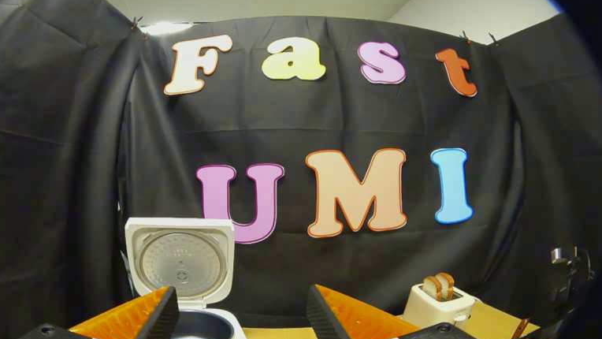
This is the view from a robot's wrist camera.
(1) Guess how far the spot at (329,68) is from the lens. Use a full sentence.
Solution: By my estimate, the spot at (329,68) is 84.6 centimeters from the camera.
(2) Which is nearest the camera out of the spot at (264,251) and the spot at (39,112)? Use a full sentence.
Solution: In this photo, of the spot at (264,251) and the spot at (39,112), the one closer to the camera is the spot at (39,112).
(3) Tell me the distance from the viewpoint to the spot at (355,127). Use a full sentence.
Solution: The z-distance from the camera to the spot at (355,127) is 80.0 centimeters.
